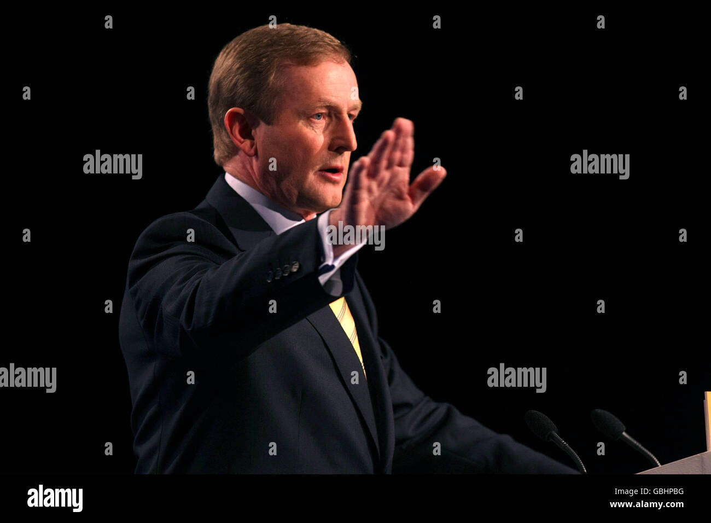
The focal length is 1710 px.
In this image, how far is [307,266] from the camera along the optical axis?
11.0 ft

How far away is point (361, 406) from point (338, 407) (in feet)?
0.55

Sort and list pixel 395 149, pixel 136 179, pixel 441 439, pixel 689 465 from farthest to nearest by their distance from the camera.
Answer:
pixel 136 179
pixel 441 439
pixel 689 465
pixel 395 149

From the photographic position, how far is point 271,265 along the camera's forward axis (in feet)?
11.2

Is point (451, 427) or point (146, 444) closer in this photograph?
point (146, 444)

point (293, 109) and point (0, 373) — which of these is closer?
point (293, 109)

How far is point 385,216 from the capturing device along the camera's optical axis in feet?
10.5

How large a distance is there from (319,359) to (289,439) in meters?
0.27

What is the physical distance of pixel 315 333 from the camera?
171 inches

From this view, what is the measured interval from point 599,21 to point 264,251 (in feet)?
12.1

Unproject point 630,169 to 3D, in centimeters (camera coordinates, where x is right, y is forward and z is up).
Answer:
(112, 698, 38)

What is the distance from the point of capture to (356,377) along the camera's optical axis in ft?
14.8

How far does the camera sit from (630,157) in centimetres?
695

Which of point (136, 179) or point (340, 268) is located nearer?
point (340, 268)

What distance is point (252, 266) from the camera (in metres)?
3.45

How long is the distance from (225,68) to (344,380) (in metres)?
1.16

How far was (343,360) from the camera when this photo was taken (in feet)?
14.5

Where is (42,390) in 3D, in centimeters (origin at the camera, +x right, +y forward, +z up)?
(-114, 621, -47)

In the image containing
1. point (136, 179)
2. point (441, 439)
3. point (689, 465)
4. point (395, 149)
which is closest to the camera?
point (395, 149)

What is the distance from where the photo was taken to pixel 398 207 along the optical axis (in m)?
3.20

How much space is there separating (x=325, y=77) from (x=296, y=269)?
147 cm

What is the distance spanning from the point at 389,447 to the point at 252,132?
992mm

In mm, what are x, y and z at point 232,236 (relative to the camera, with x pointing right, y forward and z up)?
(-321, 4461, 65)
